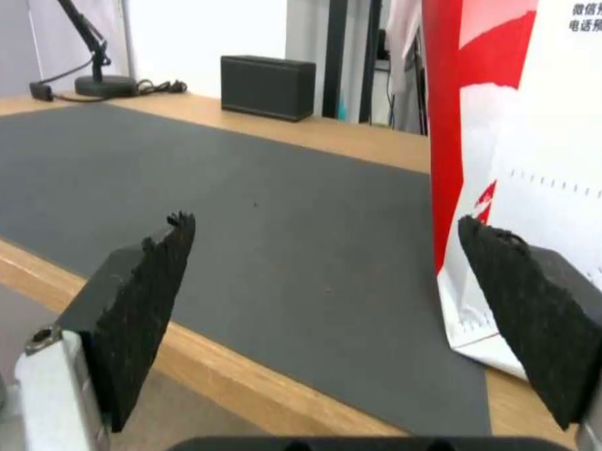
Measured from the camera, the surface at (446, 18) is 8.5 in away.
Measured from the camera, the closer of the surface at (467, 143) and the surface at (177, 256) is the surface at (177, 256).
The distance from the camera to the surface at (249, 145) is 23.4 in.
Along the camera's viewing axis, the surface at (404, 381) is 8.8 in out.
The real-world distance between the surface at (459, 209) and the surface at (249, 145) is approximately 17.2 in.
